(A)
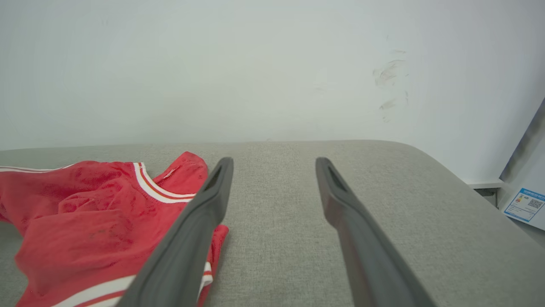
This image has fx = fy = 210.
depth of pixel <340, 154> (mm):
393
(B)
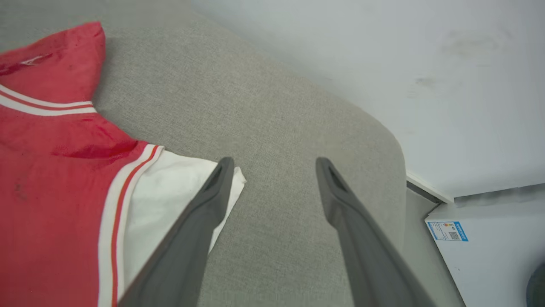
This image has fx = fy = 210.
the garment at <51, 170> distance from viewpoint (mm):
156
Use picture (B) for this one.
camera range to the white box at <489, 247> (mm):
608
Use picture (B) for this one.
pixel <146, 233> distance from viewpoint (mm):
175
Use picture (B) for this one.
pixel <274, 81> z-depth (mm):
318
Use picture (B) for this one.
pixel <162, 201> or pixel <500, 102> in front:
pixel <162, 201>
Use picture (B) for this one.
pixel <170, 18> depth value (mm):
291
